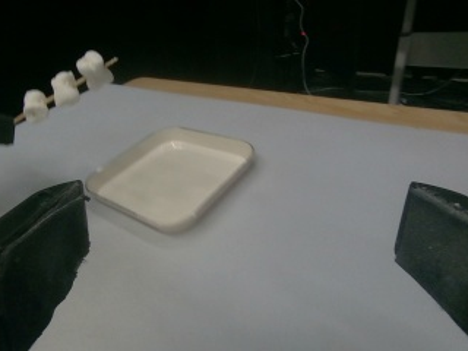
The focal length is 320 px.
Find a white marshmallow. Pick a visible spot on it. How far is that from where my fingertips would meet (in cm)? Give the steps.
Where the fingertips would meet: at (233, 199), depth ≈ 11.2 cm
White marshmallow: at (35, 106), depth ≈ 25.3 cm
Ahead = object depth − fingertip depth = 25.3 − 11.2 = 14.1 cm
Right of the fingertips ≈ -14.7 cm
Down from the fingertips ≈ -6.5 cm
Distance = √(ahead² + right² + down²) = √(14.1² + (-14.7)² + (-6.5)²) = 21.4 cm
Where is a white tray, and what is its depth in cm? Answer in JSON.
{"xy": [168, 177], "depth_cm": 35.9}
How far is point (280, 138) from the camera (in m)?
0.39
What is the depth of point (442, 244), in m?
0.07
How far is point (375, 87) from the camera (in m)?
1.72
